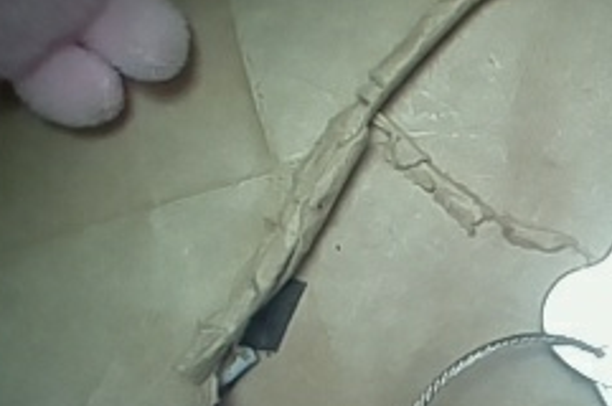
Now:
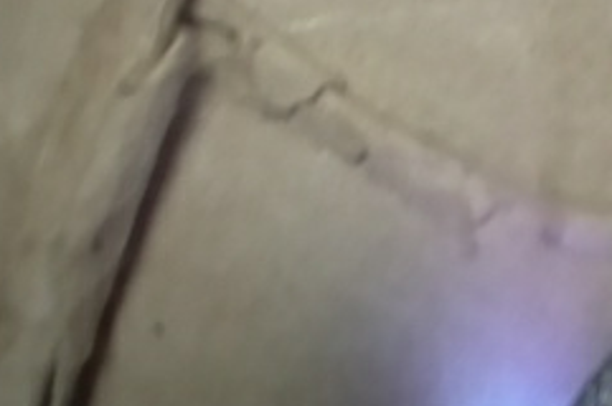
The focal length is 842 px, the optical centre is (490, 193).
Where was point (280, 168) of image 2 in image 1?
[398, 190]
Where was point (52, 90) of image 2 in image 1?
[312, 145]
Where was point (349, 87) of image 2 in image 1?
[431, 161]
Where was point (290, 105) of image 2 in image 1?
[407, 165]
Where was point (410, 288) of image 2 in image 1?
[442, 246]
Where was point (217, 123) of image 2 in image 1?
[376, 168]
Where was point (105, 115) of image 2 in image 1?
[333, 159]
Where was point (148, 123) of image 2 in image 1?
[349, 164]
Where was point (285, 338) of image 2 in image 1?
[389, 258]
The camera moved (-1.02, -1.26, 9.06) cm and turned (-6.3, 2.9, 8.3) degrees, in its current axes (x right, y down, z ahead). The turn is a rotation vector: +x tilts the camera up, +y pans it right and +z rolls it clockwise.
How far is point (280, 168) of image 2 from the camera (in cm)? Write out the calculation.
Same point in image 1: (398, 190)
Lens distortion: small
Without the rotation = (398, 190) rotated by (6.3, -2.9, -8.3) degrees = (348, 114)
Shift in x = 348 - 280 = 68 px
Pixels from centre = 348 - 490 = -142 px
Depth = (focal length * move right - pixels from centre * move ahead) / shift = (842 * (-1.02) - (-142) * 9.06) / 68 = (-858.84 - (-1286.52)) / 68 = 427.68 / 68 = 6.3 cm
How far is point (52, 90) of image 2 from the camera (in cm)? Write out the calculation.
Same point in image 1: (312, 145)
Lens distortion: too large to triangulate
Estimated depth: about 6.1 cm
